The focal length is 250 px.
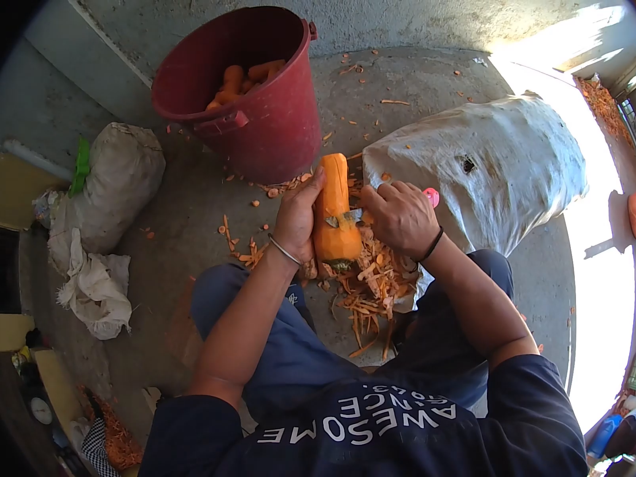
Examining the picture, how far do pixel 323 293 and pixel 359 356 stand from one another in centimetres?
25.9

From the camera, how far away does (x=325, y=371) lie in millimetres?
409

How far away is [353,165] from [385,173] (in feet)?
0.573

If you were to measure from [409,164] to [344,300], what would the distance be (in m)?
0.486

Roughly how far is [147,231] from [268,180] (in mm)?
623

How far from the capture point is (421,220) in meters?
0.311

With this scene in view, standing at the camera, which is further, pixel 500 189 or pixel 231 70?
pixel 231 70

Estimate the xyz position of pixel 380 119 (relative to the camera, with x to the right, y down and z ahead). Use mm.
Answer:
(244, -478, 875)

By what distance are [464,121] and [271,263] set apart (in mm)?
689

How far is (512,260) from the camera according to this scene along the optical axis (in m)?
0.744

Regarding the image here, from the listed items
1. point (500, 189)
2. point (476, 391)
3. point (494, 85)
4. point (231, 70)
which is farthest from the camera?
point (494, 85)

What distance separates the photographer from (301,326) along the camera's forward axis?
1.434 ft

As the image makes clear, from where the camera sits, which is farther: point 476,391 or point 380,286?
point 380,286

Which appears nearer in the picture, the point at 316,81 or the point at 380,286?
the point at 380,286

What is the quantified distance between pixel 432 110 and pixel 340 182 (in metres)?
0.843

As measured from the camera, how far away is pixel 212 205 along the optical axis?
91.5 cm

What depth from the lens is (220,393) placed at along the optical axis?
0.252m

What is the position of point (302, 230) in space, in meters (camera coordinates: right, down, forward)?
(-0.020, -0.010, 0.313)

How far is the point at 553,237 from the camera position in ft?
2.325

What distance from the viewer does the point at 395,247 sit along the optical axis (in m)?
0.333

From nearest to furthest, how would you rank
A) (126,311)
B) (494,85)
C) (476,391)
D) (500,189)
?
(476,391) → (500,189) → (126,311) → (494,85)

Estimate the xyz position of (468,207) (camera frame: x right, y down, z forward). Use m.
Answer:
(0.432, -0.093, 0.607)

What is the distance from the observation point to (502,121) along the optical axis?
522 mm
